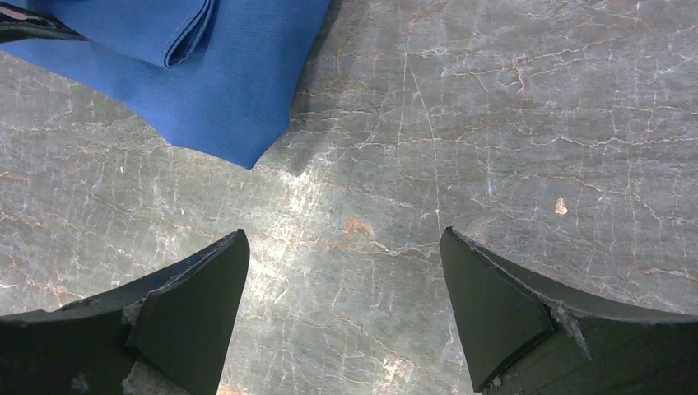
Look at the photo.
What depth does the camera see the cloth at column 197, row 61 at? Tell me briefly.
The cloth at column 197, row 61 is at a depth of 18.9 cm.
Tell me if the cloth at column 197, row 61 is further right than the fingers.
no
